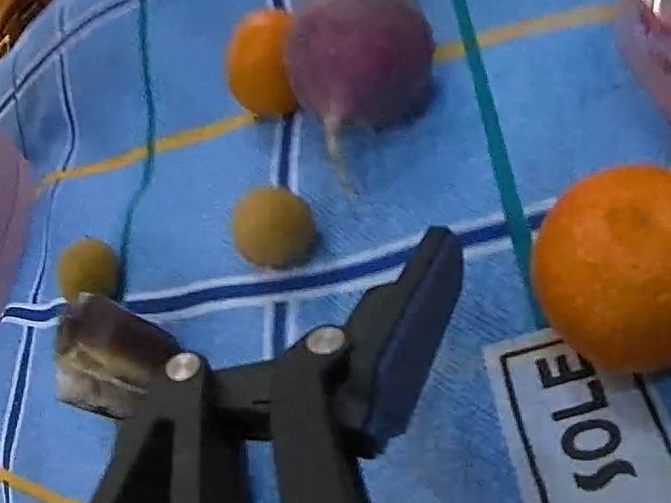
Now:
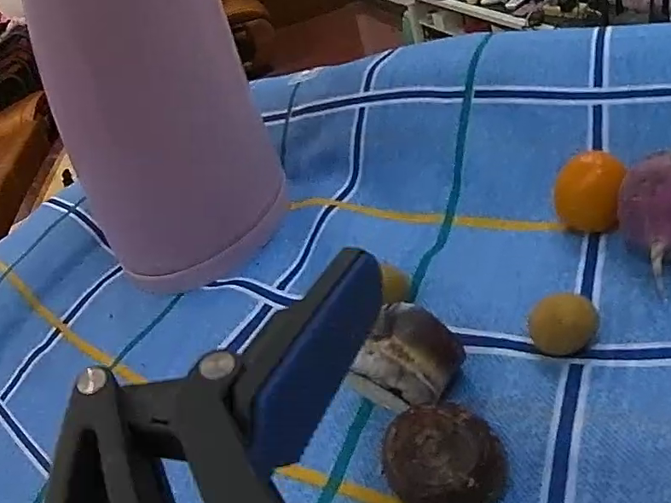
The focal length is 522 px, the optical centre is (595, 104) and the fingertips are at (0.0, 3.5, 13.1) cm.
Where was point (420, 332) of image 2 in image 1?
[103, 327]
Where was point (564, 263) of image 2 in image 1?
[257, 163]
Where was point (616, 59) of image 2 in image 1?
out of view
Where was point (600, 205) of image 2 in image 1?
[276, 77]
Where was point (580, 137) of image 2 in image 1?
[259, 0]
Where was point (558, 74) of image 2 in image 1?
out of view
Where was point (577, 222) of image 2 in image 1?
[259, 105]
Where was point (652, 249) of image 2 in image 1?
[326, 122]
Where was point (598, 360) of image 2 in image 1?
[303, 291]
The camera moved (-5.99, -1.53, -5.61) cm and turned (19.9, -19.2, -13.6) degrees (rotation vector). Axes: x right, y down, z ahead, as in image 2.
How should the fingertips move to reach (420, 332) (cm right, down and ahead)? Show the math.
Same point in image 1: (103, 327)
Lens distortion: too large to triangulate
Depth by eye: about 16.4 cm
Right of the camera: about -6.2 cm
Down from the camera: about 8.0 cm
From the fingertips = (right, down, depth) - fingertips = (-6.2, 8.0, 16.4) - (0.0, 3.5, 13.1) = (-6.2, 4.5, 3.3) cm
Between the fingers? no
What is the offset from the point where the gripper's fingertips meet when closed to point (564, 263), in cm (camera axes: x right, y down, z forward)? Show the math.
Same point in image 1: (257, 163)
Lens distortion: too large to triangulate
Depth by eye: about 23.7 cm
Right of the camera: about -1.5 cm
Down from the camera: about 7.5 cm
From the fingertips = (right, down, depth) - fingertips = (-1.5, 7.5, 23.7) - (0.0, 3.5, 13.1) = (-1.5, 4.0, 10.6) cm
Between the fingers? no
